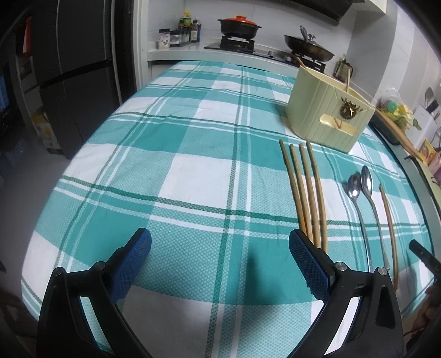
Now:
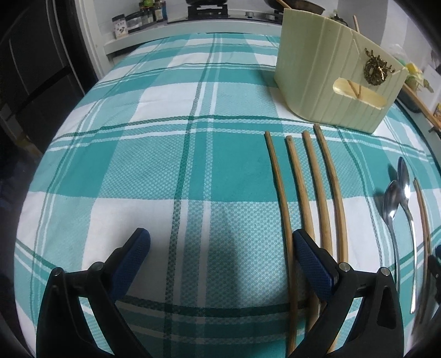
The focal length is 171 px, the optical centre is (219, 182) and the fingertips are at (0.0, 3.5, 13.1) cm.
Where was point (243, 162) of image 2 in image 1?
[267, 151]
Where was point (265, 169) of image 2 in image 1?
[278, 155]
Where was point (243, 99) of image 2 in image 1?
[266, 120]
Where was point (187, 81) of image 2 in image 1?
[230, 102]
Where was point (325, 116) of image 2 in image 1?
[314, 136]
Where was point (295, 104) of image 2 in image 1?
[296, 128]
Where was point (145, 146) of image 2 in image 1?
[209, 133]
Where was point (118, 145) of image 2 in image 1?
[188, 129]
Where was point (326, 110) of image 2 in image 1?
[315, 133]
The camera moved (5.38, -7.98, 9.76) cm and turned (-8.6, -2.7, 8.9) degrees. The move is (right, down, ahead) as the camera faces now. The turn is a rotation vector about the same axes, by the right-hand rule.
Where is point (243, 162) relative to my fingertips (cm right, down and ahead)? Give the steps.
Same point in image 1: (267, 151)
Lens distortion: small
Corrected for the turn = (267, 151) rotated by (8.6, 2.7, -8.9) degrees = (270, 115)
Parallax in y = 115 - 162 = -47 px
Pixels from centre = 115 - 182 = -67 px
Depth = (focal length × move down - pixels from centre × move ahead) / parallax = (171 × (-7.98) - (-67) × 9.76) / (-47) = (-1364.58 - (-653.92)) / (-47) = -710.66 / (-47) = 15.1 cm
Right of the camera = (x - centre x) × depth / focal length = (243 - 219) × 15.1 / 171 = 2.1 cm
Down from the camera = (y - centre y) × depth / focal length = (162 - 182) × 15.1 / 171 = -1.8 cm
From the fingertips = (right, down, depth) - fingertips = (2.1, -1.8, 15.1) - (0.0, 3.5, 13.1) = (2.1, -5.3, 2.0) cm
Between the fingers? no
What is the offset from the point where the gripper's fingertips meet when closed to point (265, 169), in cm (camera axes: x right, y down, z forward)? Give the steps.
Same point in image 1: (278, 155)
Lens distortion: small
Corrected for the turn = (278, 155) rotated by (8.6, 2.7, -8.9) degrees = (282, 117)
Parallax in y = 117 - 169 = -52 px
Pixels from centre = 117 - 182 = -65 px
Depth = (focal length × move down - pixels from centre × move ahead) / parallax = (171 × (-7.98) - (-65) × 9.76) / (-52) = (-1364.58 - (-634.4)) / (-52) = -730.18 / (-52) = 14.0 cm
Right of the camera ≈ 3.9 cm
Down from the camera ≈ -1.2 cm
From the fingertips = (right, down, depth) - fingertips = (3.9, -1.2, 14.0) - (0.0, 3.5, 13.1) = (3.9, -4.7, 0.9) cm
Between the fingers? no
